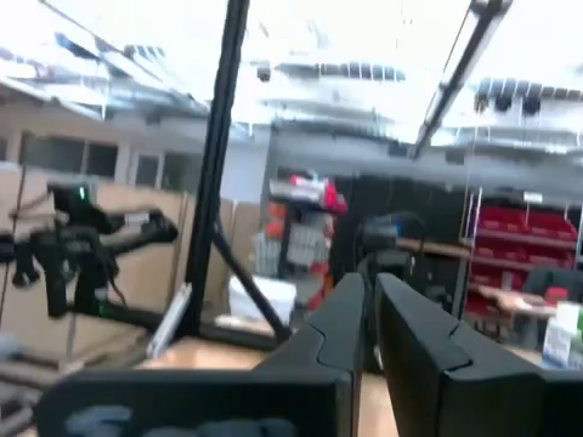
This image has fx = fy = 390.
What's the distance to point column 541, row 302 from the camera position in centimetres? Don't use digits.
two hundred thirty-three centimetres
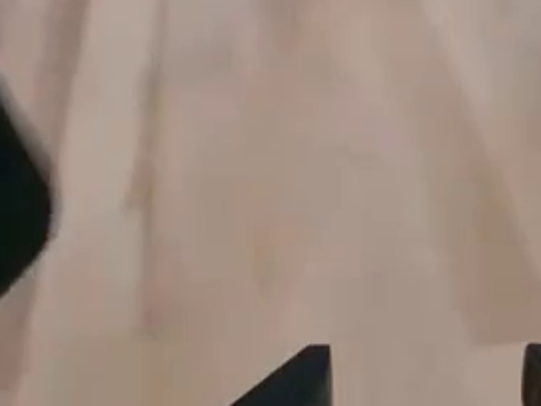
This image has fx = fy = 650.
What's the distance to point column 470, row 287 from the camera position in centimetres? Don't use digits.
thirty centimetres
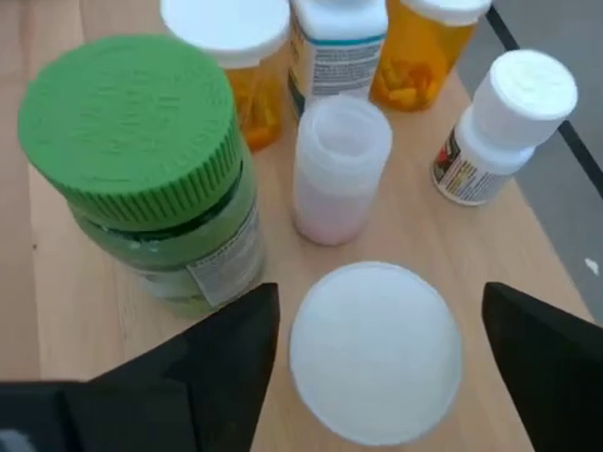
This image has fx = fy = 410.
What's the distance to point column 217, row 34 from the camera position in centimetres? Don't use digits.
fifteen centimetres
